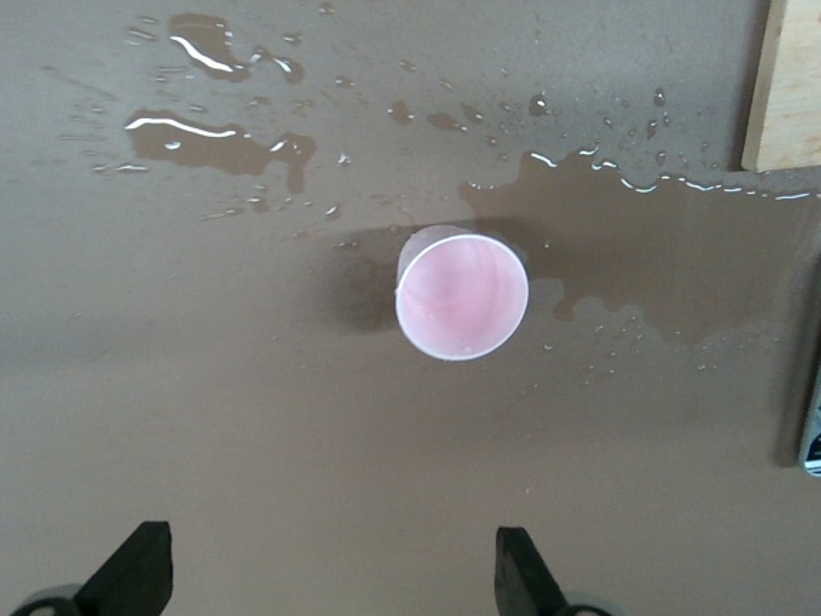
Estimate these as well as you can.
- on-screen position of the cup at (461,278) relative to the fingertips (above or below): above
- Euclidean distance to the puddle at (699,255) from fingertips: 37.5 centimetres
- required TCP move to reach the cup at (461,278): 7.5 centimetres to the right, then 9.1 centimetres up, then 24.0 centimetres forward
